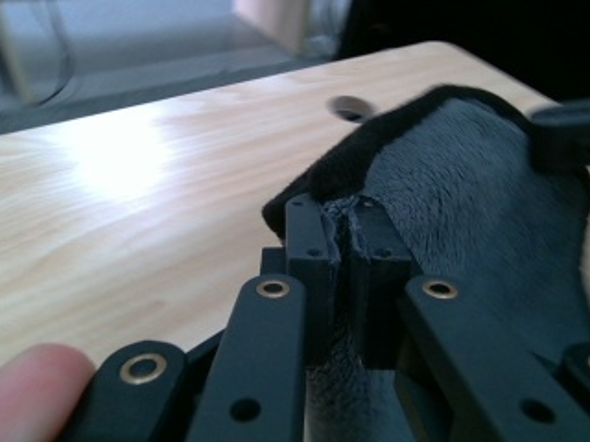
1. Quick check: how far is the point at (x=555, y=174) from the point at (x=37, y=164) (cm)?
approx. 31.5 centimeters
2. How much distance lies between the point at (x=181, y=326) and the point at (x=74, y=190), point to point (cm)?
approx. 12.8 centimeters
3. Estimate, in the real 3D scene, the distance from the point at (x=275, y=65) to the point at (x=362, y=104). Use cm.
approx. 155.3 centimeters
4. What's the z-distance of the point at (x=275, y=65) from the camera (cm)?
approx. 182.7 centimeters
